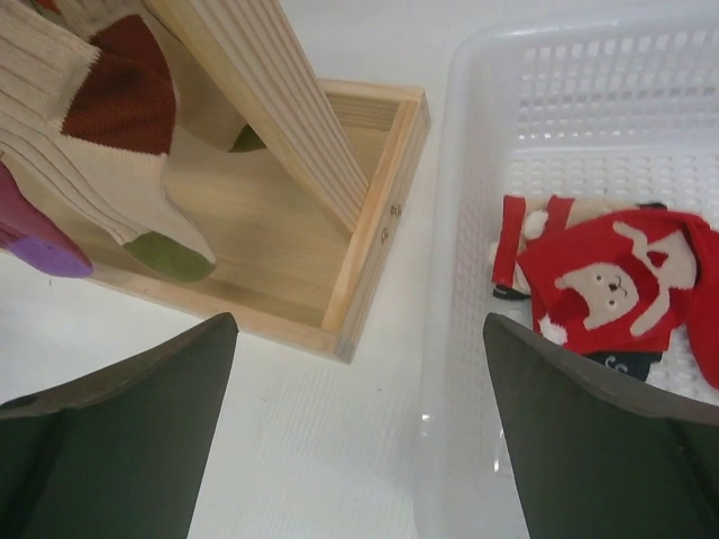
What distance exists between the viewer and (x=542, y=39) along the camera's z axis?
0.990ft

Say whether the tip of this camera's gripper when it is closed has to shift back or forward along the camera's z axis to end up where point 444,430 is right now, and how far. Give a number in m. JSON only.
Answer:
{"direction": "forward", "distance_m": 0.080}

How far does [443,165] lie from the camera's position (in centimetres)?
28.1

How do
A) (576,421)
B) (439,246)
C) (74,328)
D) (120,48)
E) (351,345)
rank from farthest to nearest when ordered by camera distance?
(74,328) > (351,345) > (439,246) > (120,48) > (576,421)

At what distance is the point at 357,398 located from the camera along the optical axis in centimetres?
34.2

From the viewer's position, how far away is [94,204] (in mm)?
229

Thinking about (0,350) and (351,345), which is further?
(0,350)

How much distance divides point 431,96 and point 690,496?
1.393 ft

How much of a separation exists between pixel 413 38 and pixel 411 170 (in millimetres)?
173

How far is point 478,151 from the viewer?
31.4cm

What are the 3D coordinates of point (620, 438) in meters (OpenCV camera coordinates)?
(0.042, 0.027, 0.071)

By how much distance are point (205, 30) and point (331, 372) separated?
10.14 inches

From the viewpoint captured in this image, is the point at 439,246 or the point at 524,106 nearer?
the point at 439,246

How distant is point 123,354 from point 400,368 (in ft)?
0.874

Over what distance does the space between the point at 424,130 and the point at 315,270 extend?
0.160m

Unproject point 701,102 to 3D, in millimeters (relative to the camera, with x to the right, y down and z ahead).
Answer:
(249, -126, 318)

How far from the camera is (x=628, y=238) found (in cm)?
27.7

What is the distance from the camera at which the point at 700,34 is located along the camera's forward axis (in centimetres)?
28.1

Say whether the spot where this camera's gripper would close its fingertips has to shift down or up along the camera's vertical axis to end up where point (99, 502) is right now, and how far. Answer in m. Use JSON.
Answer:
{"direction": "down", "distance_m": 0.022}

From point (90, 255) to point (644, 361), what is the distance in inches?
19.33

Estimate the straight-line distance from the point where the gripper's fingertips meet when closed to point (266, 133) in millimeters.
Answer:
128

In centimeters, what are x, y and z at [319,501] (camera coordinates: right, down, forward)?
(-3.0, 16.7, 32.2)

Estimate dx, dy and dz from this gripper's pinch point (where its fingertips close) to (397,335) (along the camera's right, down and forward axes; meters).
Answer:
(0.030, 0.030, 0.203)

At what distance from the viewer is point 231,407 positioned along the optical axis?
367 millimetres

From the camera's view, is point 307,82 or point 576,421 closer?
point 576,421

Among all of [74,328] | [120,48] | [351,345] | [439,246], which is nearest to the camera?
[120,48]

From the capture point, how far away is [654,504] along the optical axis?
6.5 cm
